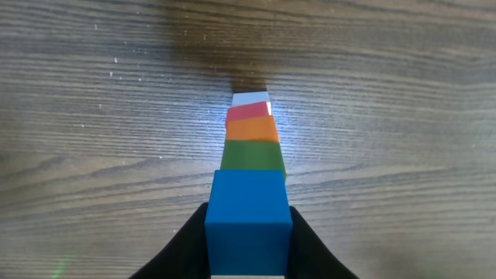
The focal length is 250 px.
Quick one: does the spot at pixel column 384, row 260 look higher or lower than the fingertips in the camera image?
lower
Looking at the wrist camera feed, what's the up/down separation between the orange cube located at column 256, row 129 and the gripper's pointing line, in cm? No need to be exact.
2 centimeters up
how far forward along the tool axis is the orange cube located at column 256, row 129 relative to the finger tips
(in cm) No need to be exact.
approx. 4 centimeters
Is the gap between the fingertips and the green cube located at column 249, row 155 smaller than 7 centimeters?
yes
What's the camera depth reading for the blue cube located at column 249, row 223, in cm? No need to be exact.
approx. 8 centimeters
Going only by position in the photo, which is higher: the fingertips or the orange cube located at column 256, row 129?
the orange cube located at column 256, row 129
